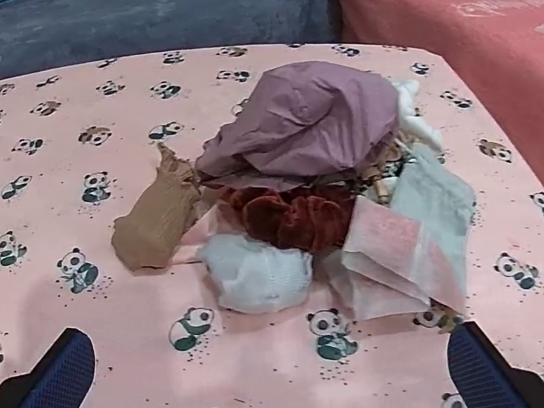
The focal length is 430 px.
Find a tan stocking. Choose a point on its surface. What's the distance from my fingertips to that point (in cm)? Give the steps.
Where the fingertips would meet: pixel (271, 317), depth ≈ 13.1 cm
Tan stocking: pixel (157, 222), depth ≈ 27.5 cm
Forward = object depth − fingertip depth = 27.5 − 13.1 = 14.4 cm
Right of the fingertips ≈ -7.4 cm
Down from the fingertips ≈ -2.3 cm
Total distance = √(forward² + right² + down²) = √(14.4² + (-7.4)² + (-2.3)²) = 16.4 cm
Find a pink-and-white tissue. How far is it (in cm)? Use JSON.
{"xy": [386, 240], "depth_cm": 22.1}
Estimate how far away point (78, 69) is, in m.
0.482
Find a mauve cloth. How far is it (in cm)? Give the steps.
Pixel: (305, 124)
Opposite edges: (288, 64), (307, 183)
Size in the image = √((307 − 288)² + (183 − 64)²) = 121 px
Physical size ≈ 6.8 cm
Depth = focal length × physical size / size in the image = 430 × 6.8 / 121 = 24.2 cm
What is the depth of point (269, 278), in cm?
22.9
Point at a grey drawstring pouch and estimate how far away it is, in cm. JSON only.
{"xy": [438, 201], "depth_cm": 28.3}
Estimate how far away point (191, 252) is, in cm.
28.4
